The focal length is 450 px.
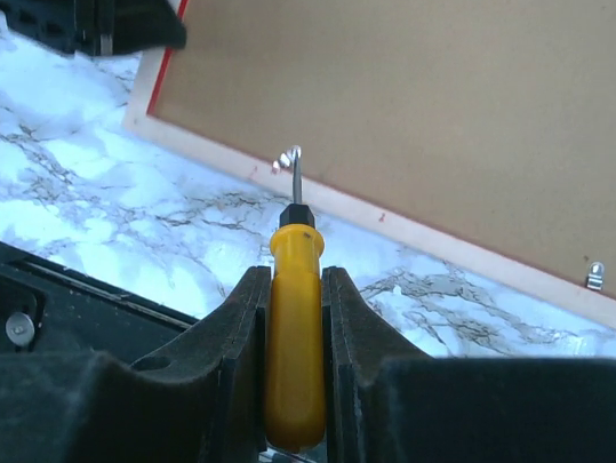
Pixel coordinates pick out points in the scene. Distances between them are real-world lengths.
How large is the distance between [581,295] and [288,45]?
9.95 inches

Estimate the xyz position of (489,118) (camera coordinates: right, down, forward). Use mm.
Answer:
(115, -71, 277)

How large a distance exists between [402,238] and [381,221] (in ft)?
0.061

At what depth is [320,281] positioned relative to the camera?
137mm

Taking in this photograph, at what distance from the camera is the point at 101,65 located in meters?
0.356

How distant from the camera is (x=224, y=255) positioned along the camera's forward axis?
1.122 ft

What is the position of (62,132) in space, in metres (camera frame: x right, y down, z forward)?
(-0.203, -0.082, 0.372)

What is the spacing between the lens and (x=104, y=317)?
1.240 feet

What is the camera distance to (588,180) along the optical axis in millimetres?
269

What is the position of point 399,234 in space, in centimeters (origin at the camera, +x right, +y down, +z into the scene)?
(6.2, 0.2, 30.4)

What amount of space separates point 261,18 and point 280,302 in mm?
251

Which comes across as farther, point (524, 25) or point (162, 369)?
point (524, 25)

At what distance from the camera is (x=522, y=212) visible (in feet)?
0.920

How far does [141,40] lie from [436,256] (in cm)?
22.9

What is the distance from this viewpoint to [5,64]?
15.01 inches

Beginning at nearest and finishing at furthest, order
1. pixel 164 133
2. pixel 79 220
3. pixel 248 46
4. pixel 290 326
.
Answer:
1. pixel 290 326
2. pixel 248 46
3. pixel 164 133
4. pixel 79 220

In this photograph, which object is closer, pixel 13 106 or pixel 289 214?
pixel 289 214

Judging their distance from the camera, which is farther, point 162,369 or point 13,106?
point 13,106

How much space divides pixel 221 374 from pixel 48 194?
374 mm

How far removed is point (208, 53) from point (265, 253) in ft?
0.500

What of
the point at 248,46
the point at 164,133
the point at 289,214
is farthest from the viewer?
the point at 164,133

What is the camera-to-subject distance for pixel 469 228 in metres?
0.290

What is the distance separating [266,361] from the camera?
110 mm
